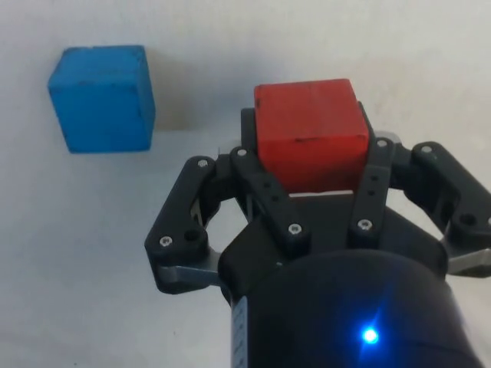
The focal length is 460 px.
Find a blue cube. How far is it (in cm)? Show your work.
Location: (100, 87)
Edge pixels: (99, 46), (103, 151)
Span in pixels = √((103 - 99)² + (151 - 46)²) = 105 px
True span ≈ 6.6 cm
Distance = focal length · true span / span in pixels = 460 · 6.6 / 105 = 28.9 cm
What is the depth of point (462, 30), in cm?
30.8
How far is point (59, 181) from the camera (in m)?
0.37
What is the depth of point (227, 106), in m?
0.33
